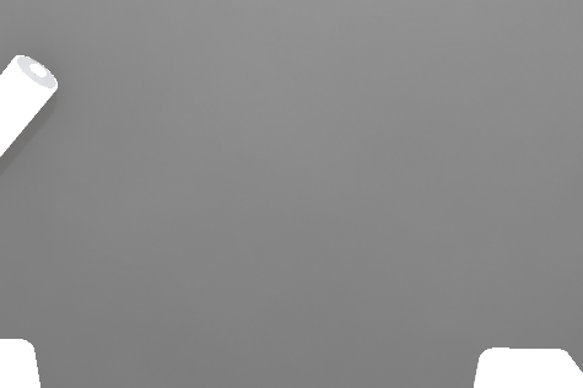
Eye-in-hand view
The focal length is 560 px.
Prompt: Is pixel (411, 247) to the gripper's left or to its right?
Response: right

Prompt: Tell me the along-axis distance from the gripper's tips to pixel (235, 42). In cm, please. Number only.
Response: 9.5

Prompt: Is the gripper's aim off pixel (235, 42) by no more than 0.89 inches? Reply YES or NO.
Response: NO

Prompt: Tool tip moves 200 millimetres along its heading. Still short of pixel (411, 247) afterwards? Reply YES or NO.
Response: NO

